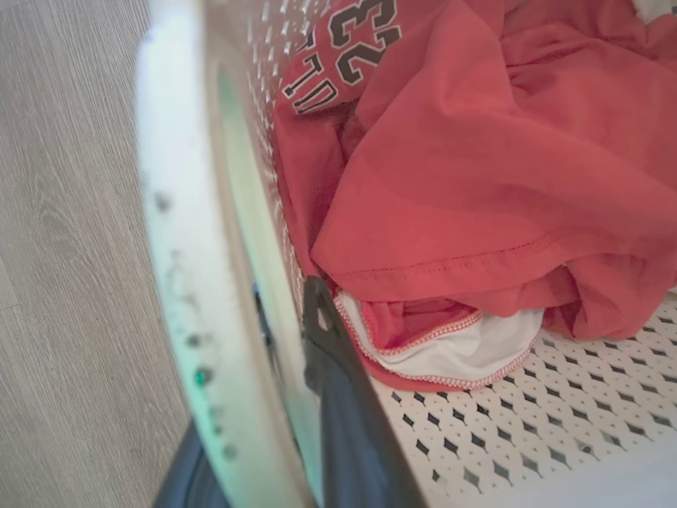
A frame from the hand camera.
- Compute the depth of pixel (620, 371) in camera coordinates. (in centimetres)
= 18.3
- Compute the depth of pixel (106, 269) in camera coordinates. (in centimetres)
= 36.0
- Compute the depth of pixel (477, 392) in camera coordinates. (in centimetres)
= 18.0
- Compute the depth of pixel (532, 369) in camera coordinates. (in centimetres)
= 18.8
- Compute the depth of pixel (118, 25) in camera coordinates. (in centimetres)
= 34.2
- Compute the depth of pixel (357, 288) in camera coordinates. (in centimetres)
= 15.5
